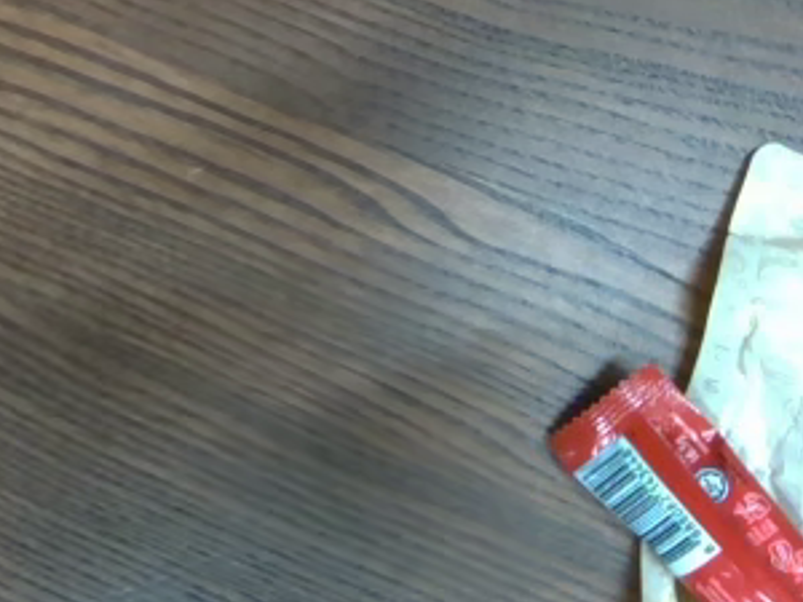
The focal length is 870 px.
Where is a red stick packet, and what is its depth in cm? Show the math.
Position in the image: (641, 450)
Edges: (683, 581), (770, 498)
Size in pixels = √((770 − 683)² + (581 − 498)²) = 120 px
Real size ≈ 2.8 cm
Distance from the camera = focal length × real size / size in pixels = 870 × 2.8 / 120 = 20.3 cm
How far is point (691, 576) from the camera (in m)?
0.20
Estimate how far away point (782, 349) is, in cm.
20.3
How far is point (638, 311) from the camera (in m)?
0.22
